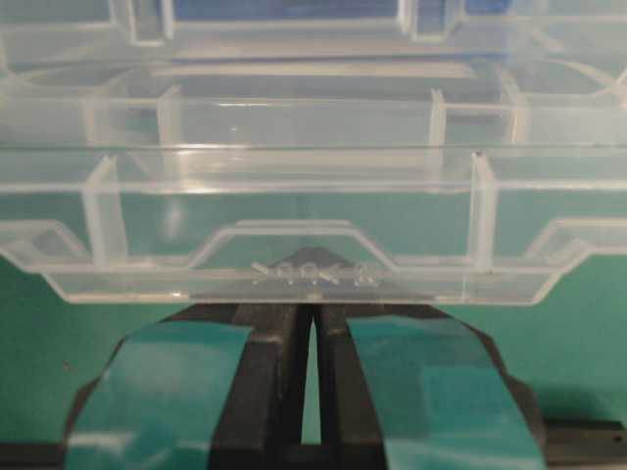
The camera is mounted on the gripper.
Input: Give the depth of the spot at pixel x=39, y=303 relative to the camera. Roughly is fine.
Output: Its depth is about 15 in.
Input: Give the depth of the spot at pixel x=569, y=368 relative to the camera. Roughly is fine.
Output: Its depth is about 14 in.
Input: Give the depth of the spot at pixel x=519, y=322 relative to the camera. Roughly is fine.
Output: Its depth is about 14 in.
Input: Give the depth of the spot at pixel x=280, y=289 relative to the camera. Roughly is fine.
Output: Its depth is about 4 in.
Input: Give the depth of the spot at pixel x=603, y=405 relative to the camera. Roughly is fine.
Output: Its depth is about 14 in.
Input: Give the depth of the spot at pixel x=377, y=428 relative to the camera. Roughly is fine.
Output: Its depth is about 3 in.
